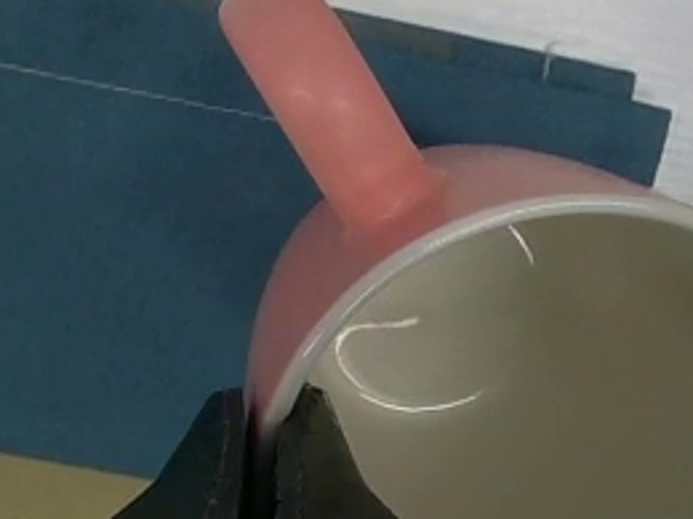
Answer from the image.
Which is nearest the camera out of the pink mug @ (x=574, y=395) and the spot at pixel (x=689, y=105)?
Looks like the pink mug @ (x=574, y=395).
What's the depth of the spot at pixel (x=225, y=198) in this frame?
9.4 inches from the camera.
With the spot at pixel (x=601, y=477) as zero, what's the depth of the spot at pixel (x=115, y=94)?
It's 1.9 inches farther away.
